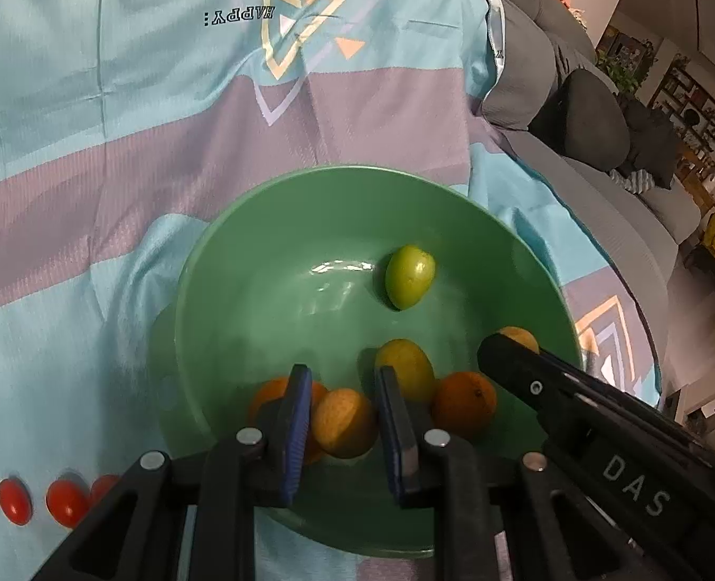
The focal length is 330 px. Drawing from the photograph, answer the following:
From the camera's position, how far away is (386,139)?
32.1cm

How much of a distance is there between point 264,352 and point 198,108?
0.860 feet

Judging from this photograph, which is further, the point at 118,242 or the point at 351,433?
the point at 118,242

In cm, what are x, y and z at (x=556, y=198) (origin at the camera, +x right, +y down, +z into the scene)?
(33.1, -15.3, 44.8)

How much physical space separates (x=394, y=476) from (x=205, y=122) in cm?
30.4

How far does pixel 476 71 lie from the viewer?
0.465 meters

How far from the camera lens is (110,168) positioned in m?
0.222

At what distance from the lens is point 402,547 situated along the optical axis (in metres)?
0.080

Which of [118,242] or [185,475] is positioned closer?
[185,475]

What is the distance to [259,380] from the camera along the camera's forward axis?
17.5 cm

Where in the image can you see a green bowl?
[262,288]

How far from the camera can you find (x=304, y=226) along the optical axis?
0.648ft

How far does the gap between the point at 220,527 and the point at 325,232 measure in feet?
0.607

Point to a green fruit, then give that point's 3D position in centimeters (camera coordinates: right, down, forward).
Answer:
(410, 275), at (3.6, -1.0, 21.9)

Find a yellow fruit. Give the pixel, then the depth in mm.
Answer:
(407,367), 174 mm

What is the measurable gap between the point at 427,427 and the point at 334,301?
146 millimetres

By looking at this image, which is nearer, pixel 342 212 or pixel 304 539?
pixel 304 539

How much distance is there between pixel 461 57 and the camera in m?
0.344

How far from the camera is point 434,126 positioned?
33.7 centimetres

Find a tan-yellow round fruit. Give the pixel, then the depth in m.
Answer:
[346, 423], 0.098 m

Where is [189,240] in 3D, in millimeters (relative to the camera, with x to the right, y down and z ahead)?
(-106, -32, 185)
